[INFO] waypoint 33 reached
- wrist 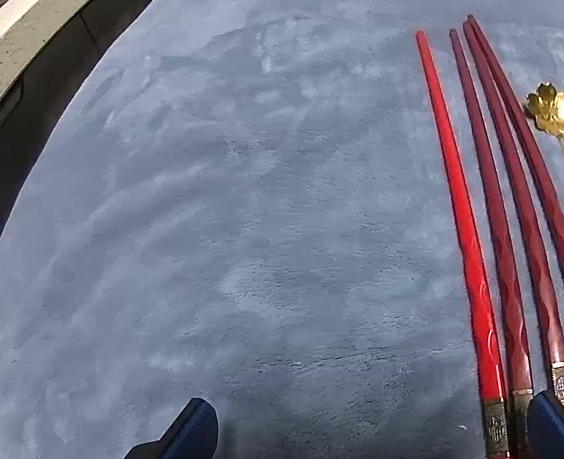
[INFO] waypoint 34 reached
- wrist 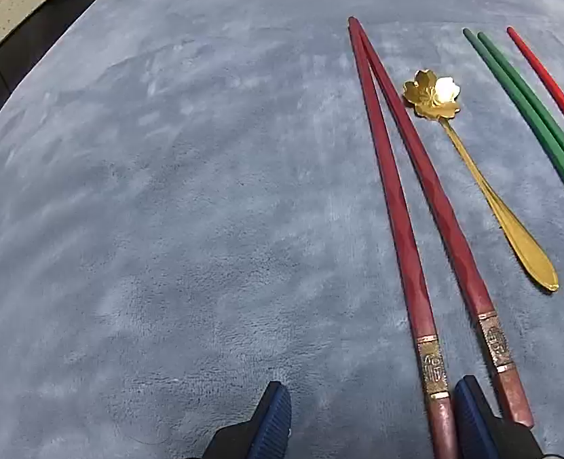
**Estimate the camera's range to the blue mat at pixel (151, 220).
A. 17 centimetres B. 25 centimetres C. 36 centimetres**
A

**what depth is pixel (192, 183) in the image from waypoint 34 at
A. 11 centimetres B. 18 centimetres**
B

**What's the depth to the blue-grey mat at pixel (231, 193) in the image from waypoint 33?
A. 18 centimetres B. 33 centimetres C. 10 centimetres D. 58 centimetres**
A

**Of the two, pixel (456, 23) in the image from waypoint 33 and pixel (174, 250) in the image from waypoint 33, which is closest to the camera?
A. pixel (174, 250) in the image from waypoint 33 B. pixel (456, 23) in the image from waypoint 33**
A

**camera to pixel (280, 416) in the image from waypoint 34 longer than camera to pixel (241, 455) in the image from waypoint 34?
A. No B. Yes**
B

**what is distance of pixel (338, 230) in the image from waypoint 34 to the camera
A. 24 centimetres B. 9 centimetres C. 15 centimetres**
C

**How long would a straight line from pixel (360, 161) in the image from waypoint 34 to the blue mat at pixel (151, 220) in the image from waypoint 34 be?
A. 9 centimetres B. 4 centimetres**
A

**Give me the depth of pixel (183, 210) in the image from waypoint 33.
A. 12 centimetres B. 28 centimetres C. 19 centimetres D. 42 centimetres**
C

